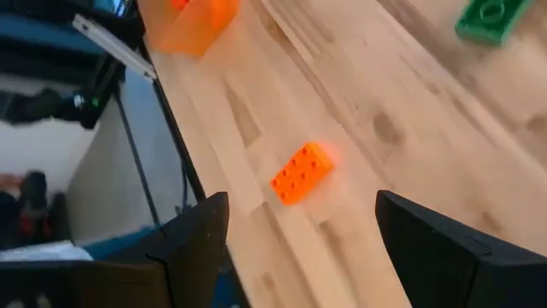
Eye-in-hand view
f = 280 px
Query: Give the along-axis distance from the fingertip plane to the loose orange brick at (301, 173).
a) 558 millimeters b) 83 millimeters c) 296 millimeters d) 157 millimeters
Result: d) 157 millimeters
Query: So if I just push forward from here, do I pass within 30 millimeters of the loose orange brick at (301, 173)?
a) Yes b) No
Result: b) No
